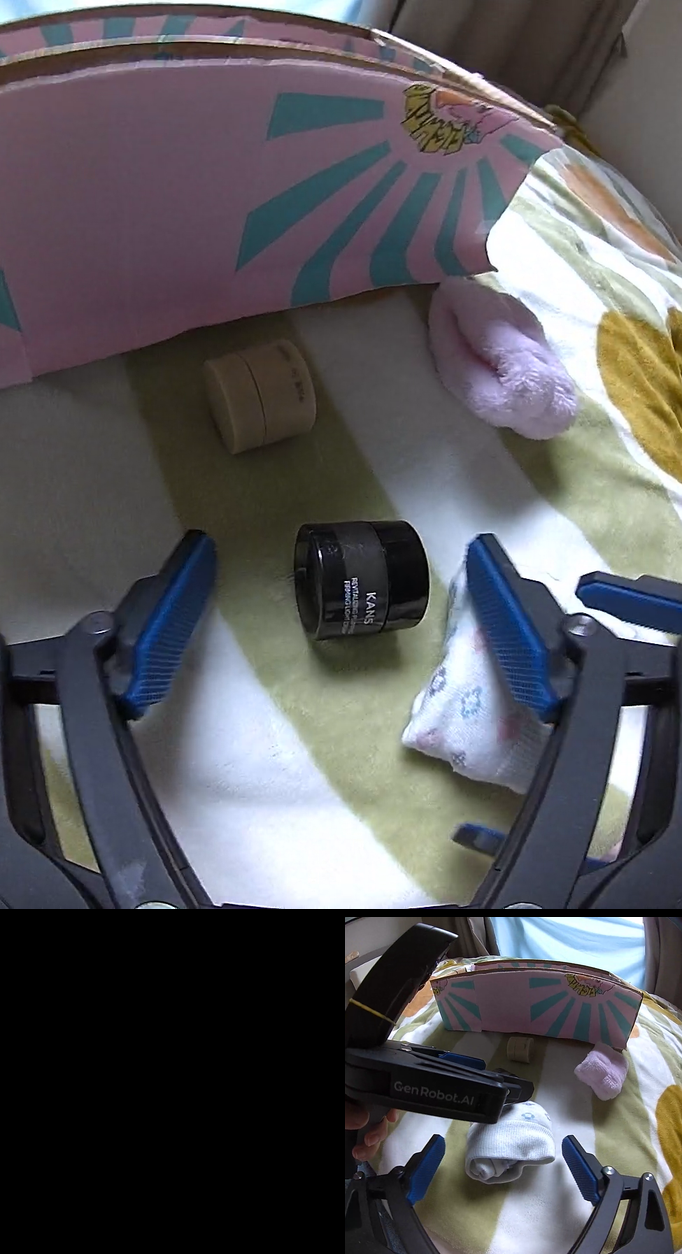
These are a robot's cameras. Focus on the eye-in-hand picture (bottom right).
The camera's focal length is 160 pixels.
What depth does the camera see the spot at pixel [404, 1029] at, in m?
0.30 meters
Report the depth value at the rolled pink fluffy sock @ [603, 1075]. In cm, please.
14 centimeters
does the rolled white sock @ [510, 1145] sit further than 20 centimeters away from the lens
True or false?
false
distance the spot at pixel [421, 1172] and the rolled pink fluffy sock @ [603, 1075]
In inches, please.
6 inches
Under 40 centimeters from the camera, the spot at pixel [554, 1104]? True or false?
true
